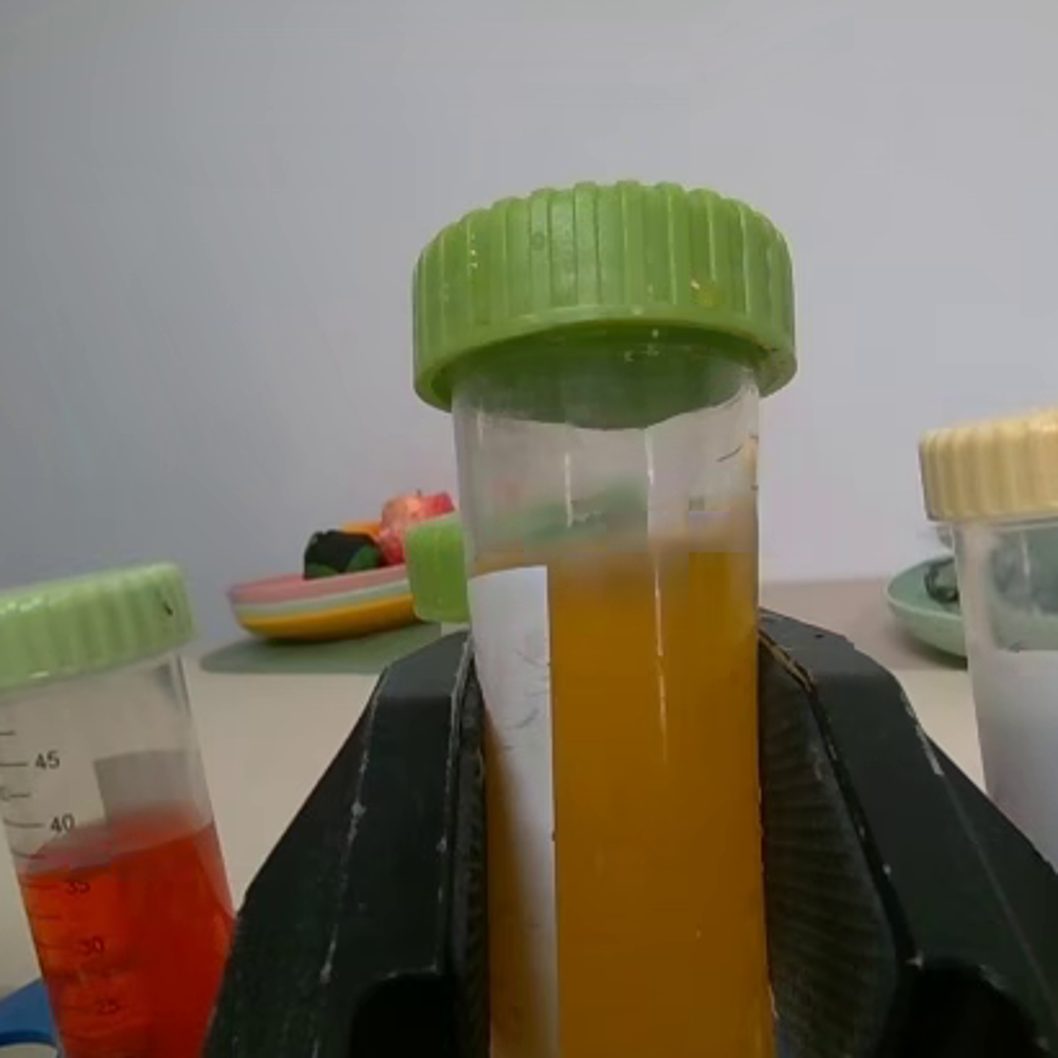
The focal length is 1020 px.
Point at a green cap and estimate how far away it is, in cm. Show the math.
Position in the image: (78, 625)
Edges: (53, 581), (71, 675)
Apparent size = √((71 - 53)² + (675 - 581)²) = 96 px
Real size ≈ 1.3 cm
Distance = focal length · real size / apparent size = 1020 · 1.3 / 96 = 13.8 cm
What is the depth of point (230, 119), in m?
0.856
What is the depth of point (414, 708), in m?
0.076
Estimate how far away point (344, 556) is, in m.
0.743
